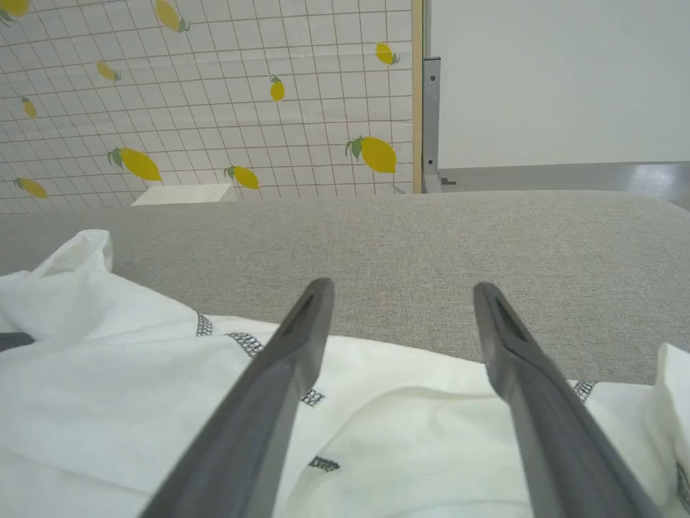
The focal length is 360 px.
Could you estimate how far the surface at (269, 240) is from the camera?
roughly 31.6 cm

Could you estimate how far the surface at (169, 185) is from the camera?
roughly 96.6 cm

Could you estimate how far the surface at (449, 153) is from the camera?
roughly 98.3 cm

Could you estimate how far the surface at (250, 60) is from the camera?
roughly 74.4 cm

